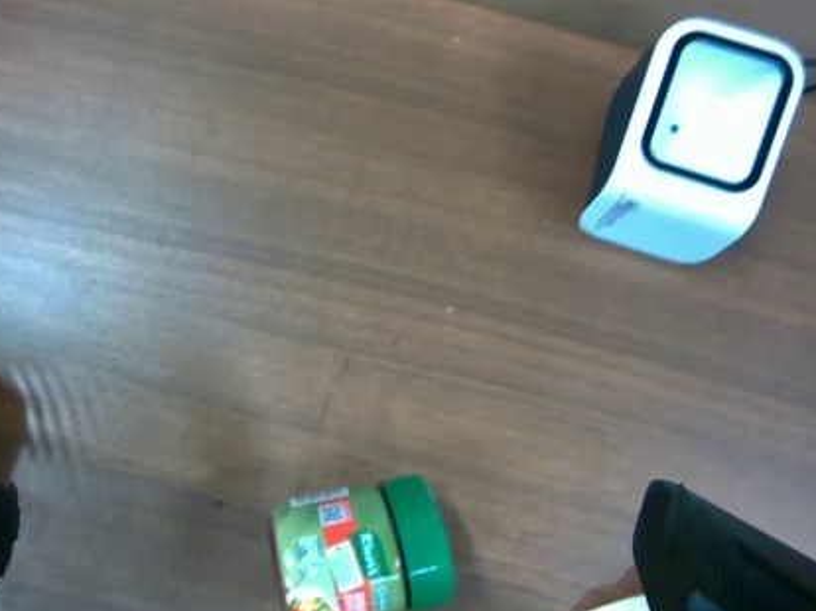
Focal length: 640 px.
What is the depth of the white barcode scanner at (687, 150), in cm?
36.9
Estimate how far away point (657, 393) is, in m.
0.403
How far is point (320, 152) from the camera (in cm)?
43.7
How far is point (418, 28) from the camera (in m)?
0.468
